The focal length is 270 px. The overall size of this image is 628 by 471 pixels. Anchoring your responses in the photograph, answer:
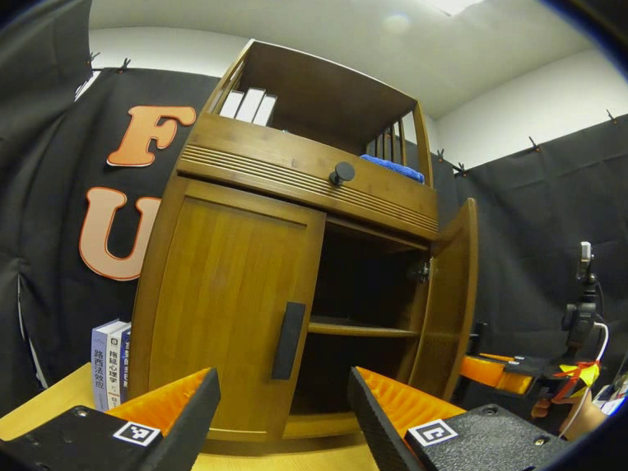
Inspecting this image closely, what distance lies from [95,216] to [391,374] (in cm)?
102.8

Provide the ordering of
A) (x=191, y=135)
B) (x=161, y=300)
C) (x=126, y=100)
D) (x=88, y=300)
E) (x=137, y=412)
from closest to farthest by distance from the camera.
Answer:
(x=137, y=412) → (x=161, y=300) → (x=191, y=135) → (x=88, y=300) → (x=126, y=100)

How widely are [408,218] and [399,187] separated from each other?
0.08 metres

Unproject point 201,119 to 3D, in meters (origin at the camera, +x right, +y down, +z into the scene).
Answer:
(-0.211, -0.258, 0.431)

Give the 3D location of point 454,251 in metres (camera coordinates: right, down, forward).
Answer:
(0.278, 0.033, 0.465)

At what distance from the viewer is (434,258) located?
551 millimetres

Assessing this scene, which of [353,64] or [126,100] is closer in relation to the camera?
[126,100]

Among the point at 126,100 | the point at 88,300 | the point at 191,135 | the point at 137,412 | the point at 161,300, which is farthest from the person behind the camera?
the point at 126,100

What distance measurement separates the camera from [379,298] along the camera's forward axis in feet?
2.30

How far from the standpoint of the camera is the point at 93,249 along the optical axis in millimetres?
626

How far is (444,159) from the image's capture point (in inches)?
54.34

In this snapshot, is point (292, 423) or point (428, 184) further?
point (428, 184)

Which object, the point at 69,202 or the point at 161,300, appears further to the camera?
the point at 69,202

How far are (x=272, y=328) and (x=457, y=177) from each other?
1.50 m

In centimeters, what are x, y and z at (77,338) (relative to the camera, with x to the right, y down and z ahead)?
(-79.1, 39.5, 55.3)

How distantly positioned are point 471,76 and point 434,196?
232.7cm

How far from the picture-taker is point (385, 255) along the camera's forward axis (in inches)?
28.46

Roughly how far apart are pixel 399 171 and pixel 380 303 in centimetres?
39.6

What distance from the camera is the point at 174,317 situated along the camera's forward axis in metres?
0.34

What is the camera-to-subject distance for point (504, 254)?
1032 mm

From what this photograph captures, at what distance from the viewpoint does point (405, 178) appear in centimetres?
58.1

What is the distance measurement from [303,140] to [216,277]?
1.136ft

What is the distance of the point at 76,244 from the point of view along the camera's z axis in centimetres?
60.9
